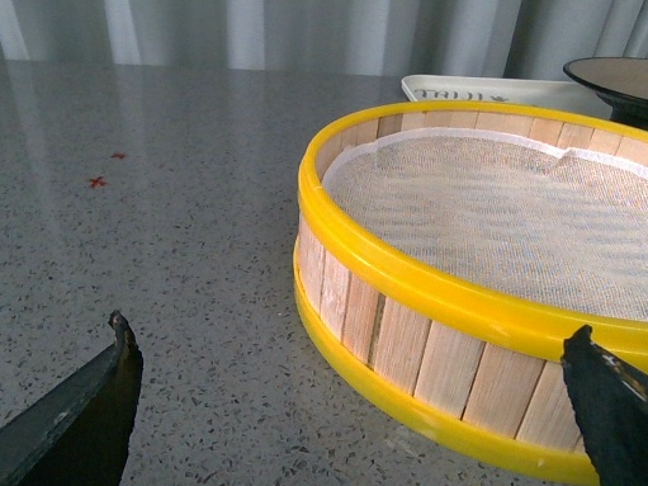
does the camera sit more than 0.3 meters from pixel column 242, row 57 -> Yep
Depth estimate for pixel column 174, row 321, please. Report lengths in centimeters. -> 23.2 centimeters
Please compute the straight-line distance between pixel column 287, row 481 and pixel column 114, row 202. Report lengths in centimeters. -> 22.9 centimeters
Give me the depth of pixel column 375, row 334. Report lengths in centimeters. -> 18.7 centimeters
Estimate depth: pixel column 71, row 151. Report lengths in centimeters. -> 39.8 centimeters
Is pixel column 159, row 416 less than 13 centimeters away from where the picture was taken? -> Nope
